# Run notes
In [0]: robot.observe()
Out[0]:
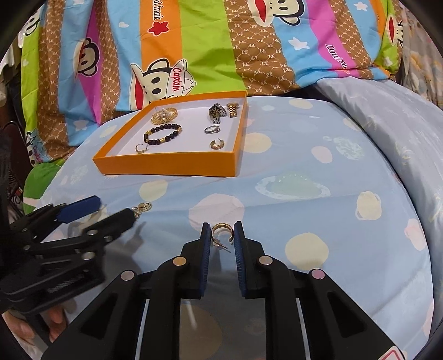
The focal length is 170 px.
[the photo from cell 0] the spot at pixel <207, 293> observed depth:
10.7cm
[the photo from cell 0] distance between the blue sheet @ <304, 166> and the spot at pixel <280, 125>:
9.5cm
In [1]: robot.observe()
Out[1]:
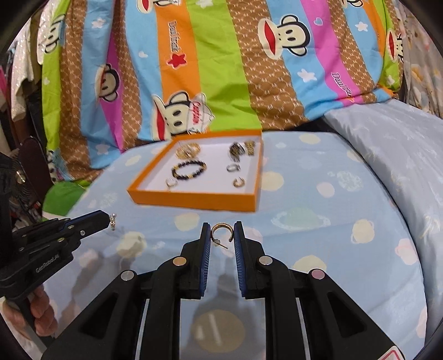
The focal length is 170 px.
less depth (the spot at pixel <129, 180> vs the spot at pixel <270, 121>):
the spot at pixel <129, 180>
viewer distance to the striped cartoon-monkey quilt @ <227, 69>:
45.8cm
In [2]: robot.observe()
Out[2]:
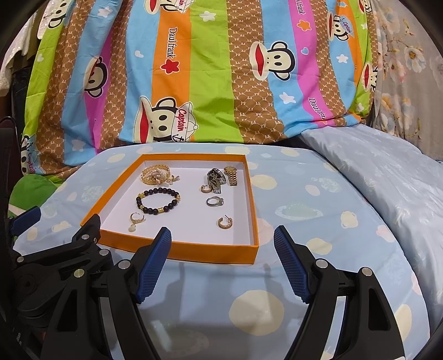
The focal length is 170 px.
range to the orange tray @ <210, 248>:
15.1cm
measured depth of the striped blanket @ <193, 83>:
50.9cm
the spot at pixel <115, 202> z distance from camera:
23.5cm
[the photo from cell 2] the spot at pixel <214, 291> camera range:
14.0cm
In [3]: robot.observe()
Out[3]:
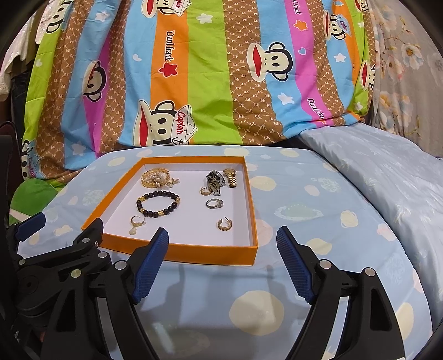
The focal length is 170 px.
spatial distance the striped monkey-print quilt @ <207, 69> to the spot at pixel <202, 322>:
67.3cm
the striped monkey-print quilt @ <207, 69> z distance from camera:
51.6cm
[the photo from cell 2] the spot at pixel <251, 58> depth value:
51.8cm
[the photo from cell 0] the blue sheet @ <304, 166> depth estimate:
17.6cm
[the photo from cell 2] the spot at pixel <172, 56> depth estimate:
47.6cm
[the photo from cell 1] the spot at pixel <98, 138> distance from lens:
54.2cm
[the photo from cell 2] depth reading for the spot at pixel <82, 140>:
48.5cm
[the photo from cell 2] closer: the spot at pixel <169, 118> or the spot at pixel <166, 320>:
the spot at pixel <166, 320>
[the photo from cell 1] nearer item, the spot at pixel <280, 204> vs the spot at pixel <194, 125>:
the spot at pixel <280, 204>
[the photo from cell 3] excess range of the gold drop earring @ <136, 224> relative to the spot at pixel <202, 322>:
9.6cm
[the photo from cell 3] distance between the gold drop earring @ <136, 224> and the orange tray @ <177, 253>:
9.0cm
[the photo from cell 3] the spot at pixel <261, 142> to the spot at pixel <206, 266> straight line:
45.0cm
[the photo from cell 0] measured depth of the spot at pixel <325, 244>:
11.6cm
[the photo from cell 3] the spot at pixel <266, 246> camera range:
18.5cm
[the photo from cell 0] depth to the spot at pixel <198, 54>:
38.1cm
